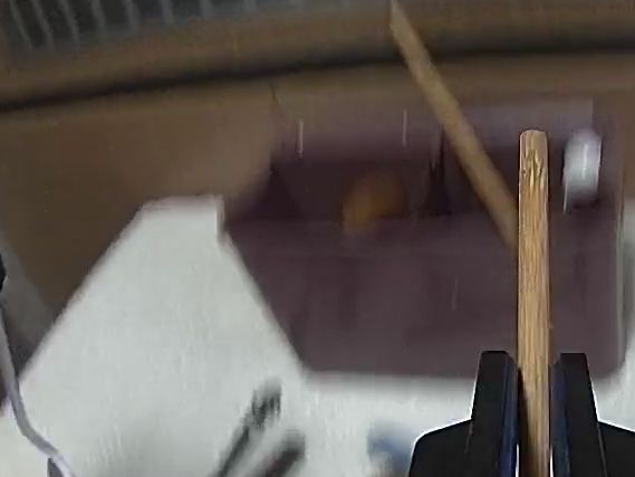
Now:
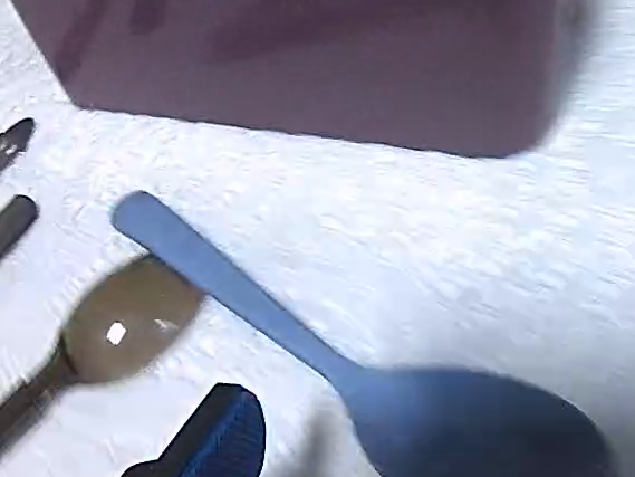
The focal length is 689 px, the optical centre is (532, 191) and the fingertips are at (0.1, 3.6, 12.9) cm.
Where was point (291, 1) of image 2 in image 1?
[450, 309]
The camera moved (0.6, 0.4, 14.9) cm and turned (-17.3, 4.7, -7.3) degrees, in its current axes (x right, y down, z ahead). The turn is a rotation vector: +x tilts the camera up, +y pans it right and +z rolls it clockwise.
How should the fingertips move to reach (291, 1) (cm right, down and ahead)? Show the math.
Same point in image 1: (450, 309)
Lens distortion: too large to triangulate
Depth by eye ≈ 15.5 cm
Right of the camera ≈ -5.8 cm
Down from the camera ≈ -4.6 cm
Offset = (right, down, depth) - fingertips = (-5.8, -4.6, 15.5) - (0.1, 3.6, 12.9) = (-5.9, -8.2, 2.6) cm
If I closed now, would that point be between the fingertips? no
